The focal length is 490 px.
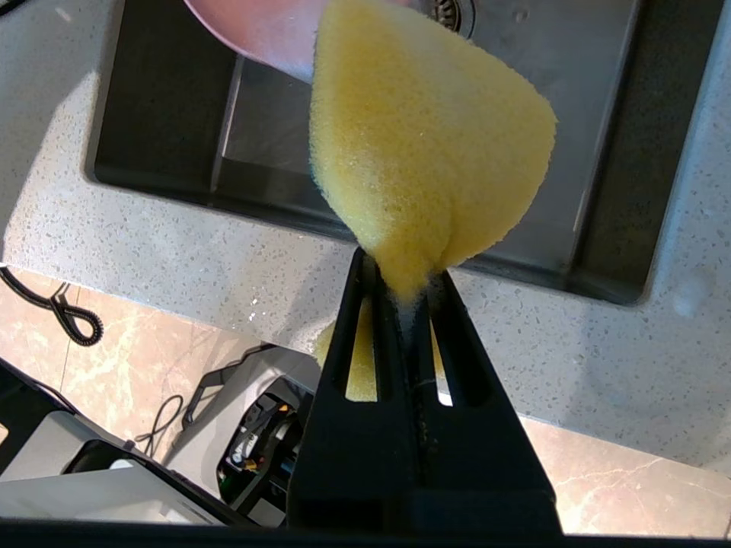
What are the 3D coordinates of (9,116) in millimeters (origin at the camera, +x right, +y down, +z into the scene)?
(-348, -153, 468)

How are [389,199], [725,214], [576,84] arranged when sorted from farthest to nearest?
[576,84]
[725,214]
[389,199]

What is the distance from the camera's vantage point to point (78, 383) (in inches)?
59.53

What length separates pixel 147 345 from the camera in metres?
1.460

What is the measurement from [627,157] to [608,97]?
0.098m

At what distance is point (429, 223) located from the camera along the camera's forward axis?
0.331ft

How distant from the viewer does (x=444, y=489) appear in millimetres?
70

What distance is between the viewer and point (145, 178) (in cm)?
51.9

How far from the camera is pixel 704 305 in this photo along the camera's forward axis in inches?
14.43

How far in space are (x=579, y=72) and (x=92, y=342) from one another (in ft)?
4.957

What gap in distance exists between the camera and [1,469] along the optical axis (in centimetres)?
47.6

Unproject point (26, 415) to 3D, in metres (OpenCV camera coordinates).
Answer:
(-0.347, 0.145, 0.491)

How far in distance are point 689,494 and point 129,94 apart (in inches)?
54.73

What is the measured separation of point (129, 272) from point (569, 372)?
38.7cm

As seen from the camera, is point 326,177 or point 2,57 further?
point 2,57

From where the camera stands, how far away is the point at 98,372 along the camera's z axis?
1.496 meters

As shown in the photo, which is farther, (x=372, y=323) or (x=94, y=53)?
(x=94, y=53)

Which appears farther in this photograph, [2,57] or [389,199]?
[2,57]

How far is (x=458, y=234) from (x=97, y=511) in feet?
1.192

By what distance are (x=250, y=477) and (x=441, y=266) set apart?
116.1 cm

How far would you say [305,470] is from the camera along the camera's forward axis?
0.232 feet

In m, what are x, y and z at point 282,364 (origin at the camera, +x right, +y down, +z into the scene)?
(-0.187, 0.201, 1.098)

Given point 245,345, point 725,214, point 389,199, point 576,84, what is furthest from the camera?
point 245,345
